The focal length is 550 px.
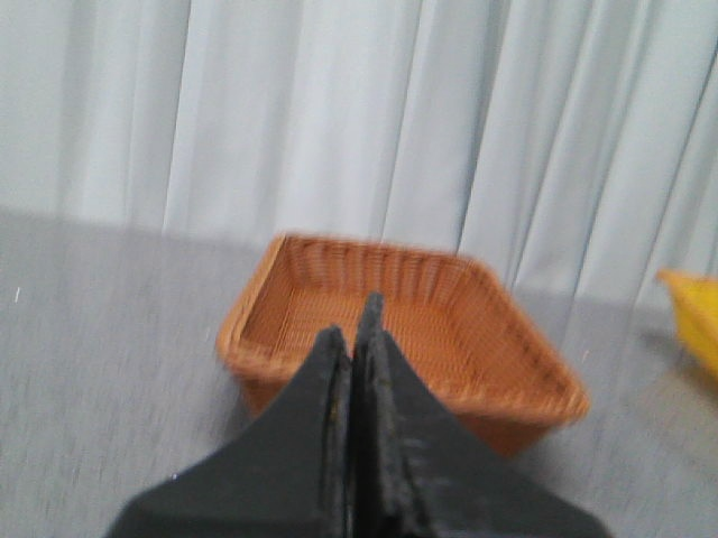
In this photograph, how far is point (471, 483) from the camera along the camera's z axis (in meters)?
0.064

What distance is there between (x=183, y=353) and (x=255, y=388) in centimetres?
15.6

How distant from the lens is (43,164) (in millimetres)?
772

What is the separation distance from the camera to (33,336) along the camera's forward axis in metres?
0.449

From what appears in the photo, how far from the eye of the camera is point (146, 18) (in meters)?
0.720

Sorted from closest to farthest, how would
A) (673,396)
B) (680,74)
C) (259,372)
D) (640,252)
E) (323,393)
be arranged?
1. (323,393)
2. (259,372)
3. (673,396)
4. (680,74)
5. (640,252)

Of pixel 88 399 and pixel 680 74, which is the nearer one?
pixel 88 399

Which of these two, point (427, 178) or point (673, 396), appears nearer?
point (673, 396)

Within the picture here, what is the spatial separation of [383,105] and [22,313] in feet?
1.625

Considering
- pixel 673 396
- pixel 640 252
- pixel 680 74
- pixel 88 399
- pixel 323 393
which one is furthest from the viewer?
pixel 640 252

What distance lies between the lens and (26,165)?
2.538 ft

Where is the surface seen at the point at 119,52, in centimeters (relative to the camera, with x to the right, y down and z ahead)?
(-31.7, -25.3, 73.0)

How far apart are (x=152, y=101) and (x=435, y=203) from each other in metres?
0.417

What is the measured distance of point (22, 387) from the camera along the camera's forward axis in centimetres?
37.8

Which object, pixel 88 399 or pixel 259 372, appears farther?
pixel 88 399

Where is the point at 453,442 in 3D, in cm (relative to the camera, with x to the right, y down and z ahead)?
(1.3, 2.7, 7.5)

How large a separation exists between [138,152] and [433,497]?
0.789m

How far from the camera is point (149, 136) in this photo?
76.1 centimetres

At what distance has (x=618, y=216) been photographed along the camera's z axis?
81.1 centimetres

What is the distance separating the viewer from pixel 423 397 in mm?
89

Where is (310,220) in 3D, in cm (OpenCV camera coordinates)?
(-7.3, -3.5, 80.8)

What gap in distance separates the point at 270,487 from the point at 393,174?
736 mm

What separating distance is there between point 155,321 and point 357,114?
1.317 ft
